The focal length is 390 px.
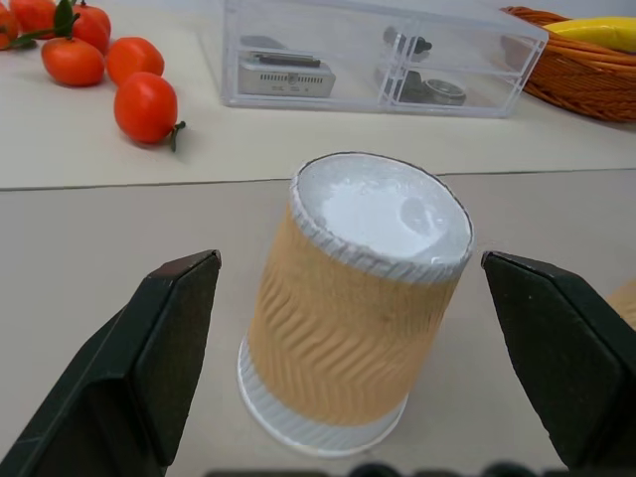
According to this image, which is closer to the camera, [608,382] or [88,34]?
[608,382]

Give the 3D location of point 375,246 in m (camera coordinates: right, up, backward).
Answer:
(0.015, -0.002, -0.101)

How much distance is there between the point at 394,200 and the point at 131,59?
282 millimetres

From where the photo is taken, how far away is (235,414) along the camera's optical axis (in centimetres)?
14.1

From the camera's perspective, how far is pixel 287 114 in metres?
0.354

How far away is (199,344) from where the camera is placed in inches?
3.37

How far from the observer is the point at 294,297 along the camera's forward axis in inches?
4.49

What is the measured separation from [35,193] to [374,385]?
8.15 inches

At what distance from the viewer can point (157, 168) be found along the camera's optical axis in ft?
0.818

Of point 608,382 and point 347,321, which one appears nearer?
point 608,382

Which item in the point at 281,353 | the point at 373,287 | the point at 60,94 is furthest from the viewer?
the point at 60,94

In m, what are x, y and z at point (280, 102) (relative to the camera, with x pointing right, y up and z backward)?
(-0.034, 0.125, -0.355)

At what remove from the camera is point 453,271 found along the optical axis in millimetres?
106

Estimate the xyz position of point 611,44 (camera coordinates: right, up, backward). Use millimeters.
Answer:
(364, 244, -480)

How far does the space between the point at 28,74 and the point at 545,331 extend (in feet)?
1.291

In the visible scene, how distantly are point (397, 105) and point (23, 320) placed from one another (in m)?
0.353

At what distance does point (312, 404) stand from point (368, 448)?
30 millimetres

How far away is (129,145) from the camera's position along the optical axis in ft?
0.860

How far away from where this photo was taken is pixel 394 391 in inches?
5.18

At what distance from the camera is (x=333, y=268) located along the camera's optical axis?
0.104 meters

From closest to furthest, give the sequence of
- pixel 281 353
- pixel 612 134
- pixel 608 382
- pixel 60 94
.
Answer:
pixel 608 382 < pixel 281 353 < pixel 60 94 < pixel 612 134

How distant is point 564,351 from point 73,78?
36.5 cm

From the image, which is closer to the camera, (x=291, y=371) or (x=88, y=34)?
(x=291, y=371)
